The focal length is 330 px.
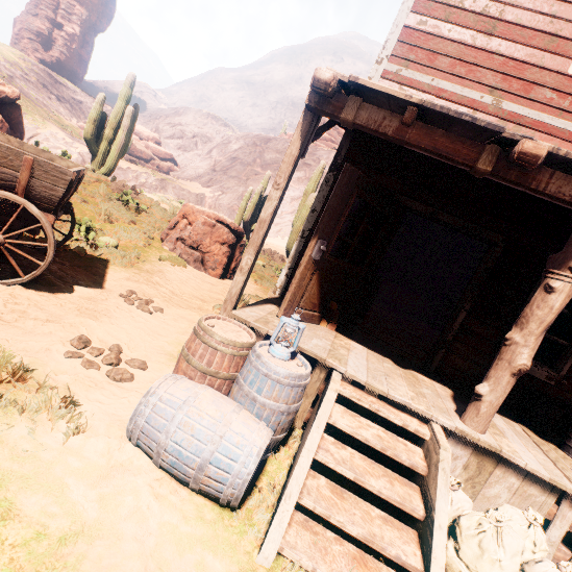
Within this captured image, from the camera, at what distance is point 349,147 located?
5.45 m

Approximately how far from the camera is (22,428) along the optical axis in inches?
88.8

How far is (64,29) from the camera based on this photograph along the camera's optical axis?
49.9 m

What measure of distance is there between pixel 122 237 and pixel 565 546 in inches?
358

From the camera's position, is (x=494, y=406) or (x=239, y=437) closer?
(x=239, y=437)

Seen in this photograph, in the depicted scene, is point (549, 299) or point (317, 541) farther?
point (549, 299)

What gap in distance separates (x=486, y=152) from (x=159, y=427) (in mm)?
3715

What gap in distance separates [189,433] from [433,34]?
20.5 feet

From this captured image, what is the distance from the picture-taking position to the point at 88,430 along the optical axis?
252cm

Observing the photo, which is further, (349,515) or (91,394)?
(91,394)

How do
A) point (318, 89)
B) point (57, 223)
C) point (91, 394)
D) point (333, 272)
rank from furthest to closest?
point (57, 223)
point (333, 272)
point (318, 89)
point (91, 394)

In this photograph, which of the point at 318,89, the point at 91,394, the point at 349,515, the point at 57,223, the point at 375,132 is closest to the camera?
the point at 349,515

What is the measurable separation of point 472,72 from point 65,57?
6707 centimetres

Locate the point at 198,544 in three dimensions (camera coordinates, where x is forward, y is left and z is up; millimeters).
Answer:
(2161, 576, -1692)

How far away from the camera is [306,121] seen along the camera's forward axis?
12.3 feet

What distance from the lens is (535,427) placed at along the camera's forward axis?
15.3ft

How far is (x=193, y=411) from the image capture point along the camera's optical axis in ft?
8.30

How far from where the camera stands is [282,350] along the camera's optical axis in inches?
127

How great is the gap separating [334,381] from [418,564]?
1540 mm

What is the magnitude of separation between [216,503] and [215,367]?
108 centimetres

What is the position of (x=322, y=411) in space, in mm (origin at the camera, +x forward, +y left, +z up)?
(3104, -336, -1168)

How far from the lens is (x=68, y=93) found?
5044cm

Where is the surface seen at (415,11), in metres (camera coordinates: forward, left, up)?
(5.09, -1.94, 4.14)
